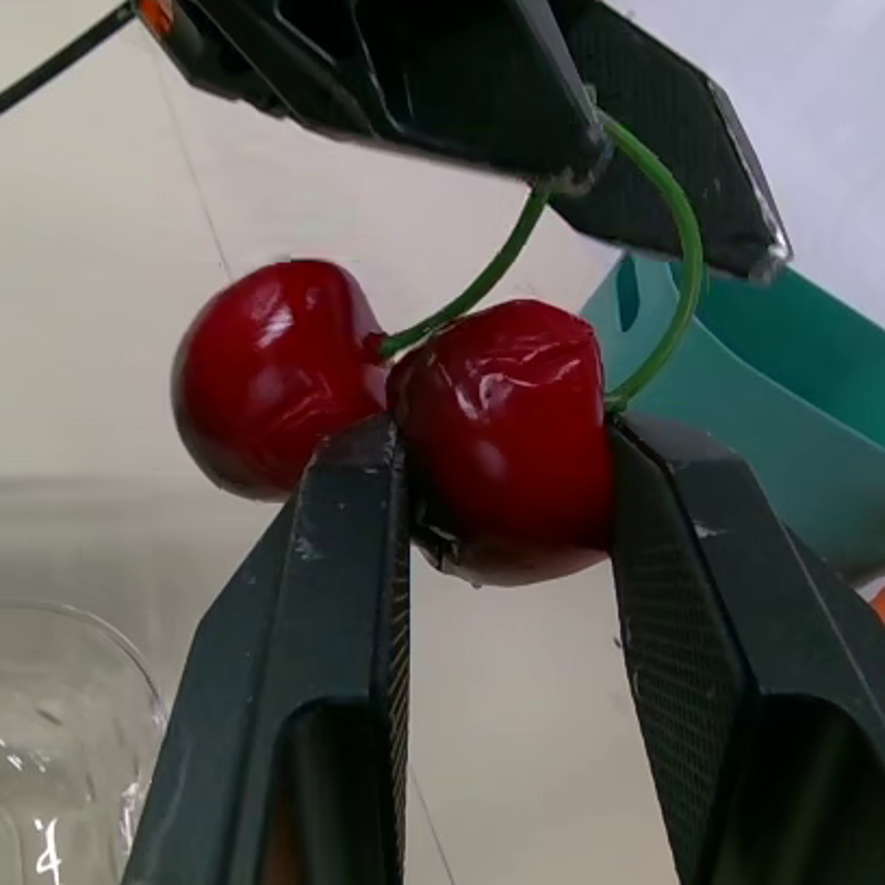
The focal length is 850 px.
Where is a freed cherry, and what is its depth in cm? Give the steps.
Pixel: (278, 365)
Edges: (188, 451), (362, 294)
Span in the image = sqrt((362 - 188)^2 + (451 - 294)^2) = 234 px
True span: about 2.9 cm
Distance from the camera = focal length * true span / span in the image = 850 * 2.9 / 234 = 10.5 cm
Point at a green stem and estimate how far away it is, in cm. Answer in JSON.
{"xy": [693, 248], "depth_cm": 9.3}
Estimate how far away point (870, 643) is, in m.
0.061
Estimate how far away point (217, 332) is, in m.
0.101
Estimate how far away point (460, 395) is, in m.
0.087
